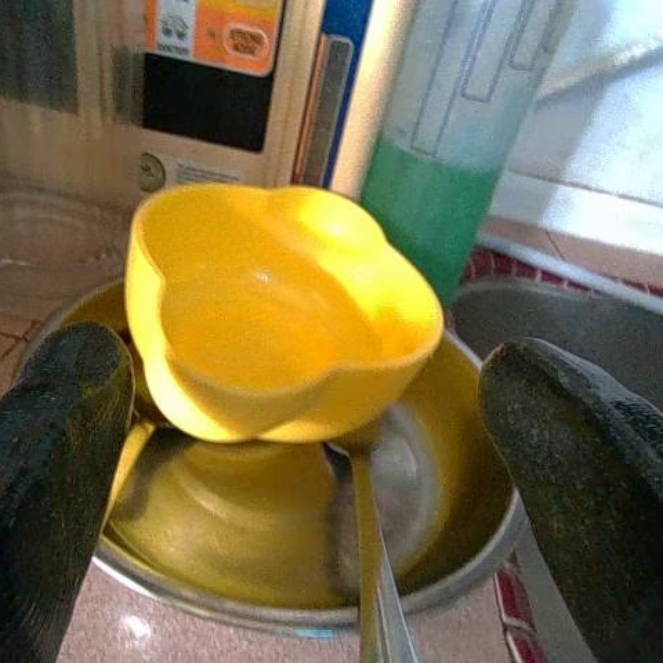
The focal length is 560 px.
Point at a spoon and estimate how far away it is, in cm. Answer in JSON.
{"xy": [387, 642], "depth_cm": 11.7}
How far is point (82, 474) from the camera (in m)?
0.075
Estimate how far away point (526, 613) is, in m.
0.170
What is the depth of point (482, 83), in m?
0.220
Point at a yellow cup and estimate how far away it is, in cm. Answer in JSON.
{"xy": [282, 323], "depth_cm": 21.1}
